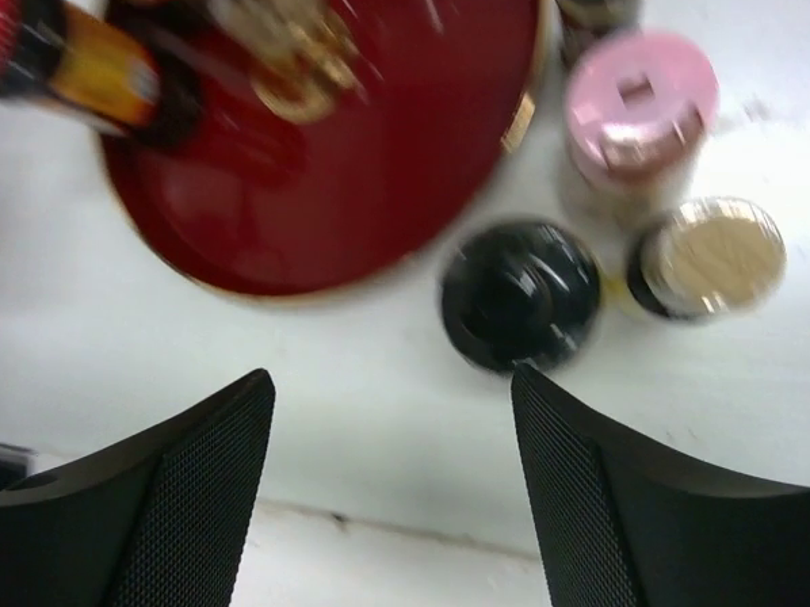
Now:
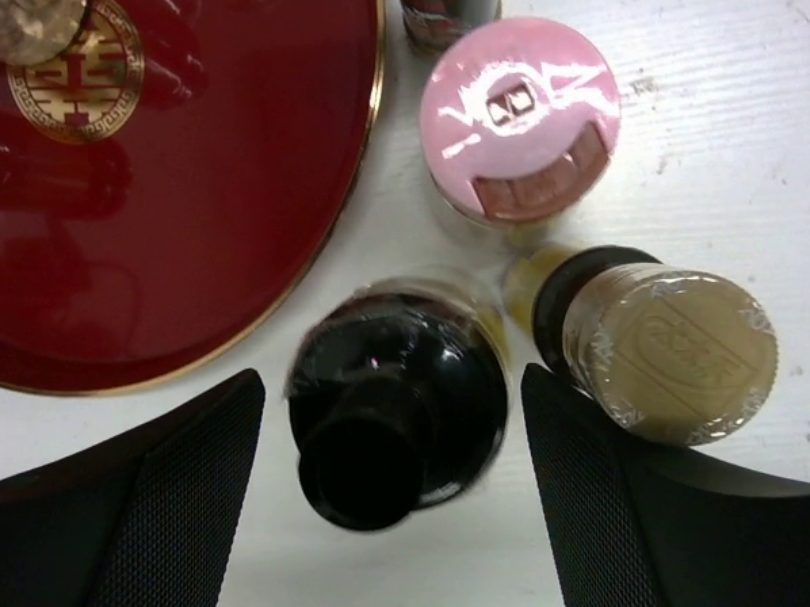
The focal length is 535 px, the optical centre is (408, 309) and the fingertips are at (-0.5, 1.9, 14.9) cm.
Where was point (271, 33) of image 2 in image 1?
[443, 57]
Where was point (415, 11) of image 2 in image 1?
[570, 31]
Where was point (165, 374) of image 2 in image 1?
[312, 292]
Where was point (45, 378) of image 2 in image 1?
[231, 284]
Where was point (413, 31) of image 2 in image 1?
[566, 54]
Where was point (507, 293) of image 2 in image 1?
[613, 273]
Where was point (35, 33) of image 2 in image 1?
[278, 35]
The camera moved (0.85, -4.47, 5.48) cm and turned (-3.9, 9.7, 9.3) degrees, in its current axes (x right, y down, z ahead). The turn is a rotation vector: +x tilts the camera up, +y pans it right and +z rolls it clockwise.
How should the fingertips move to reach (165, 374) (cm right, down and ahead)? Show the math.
Match in image 1: (312, 292)
Lens distortion: small
Corrected for the turn = (312, 292) rotated by (3.9, -9.7, -9.3) degrees = (210, 278)
Disparity in y = 278 - 374 = -96 px
Pixels from centre = 278 - 309 = -31 px
Depth = (focal length × move down - pixels from centre × move ahead) / disparity = (535 × (-4.47) - (-31) × 5.48) / (-96) = (-2391.45 - (-169.88)) / (-96) = -2221.57 / (-96) = 23.1 cm
Right of the camera = (x - centre x) × depth / focal length = (165 - 408) × 23.1 / 535 = -10.5 cm
Down from the camera = (y - centre y) × depth / focal length = (374 - 309) × 23.1 / 535 = 2.8 cm
Offset = (right, down, depth) - fingertips = (-10.5, 2.8, 23.1) - (-0.5, 1.9, 14.9) = (-10.0, 0.9, 8.2) cm
Is that point where the fingertips would close? no
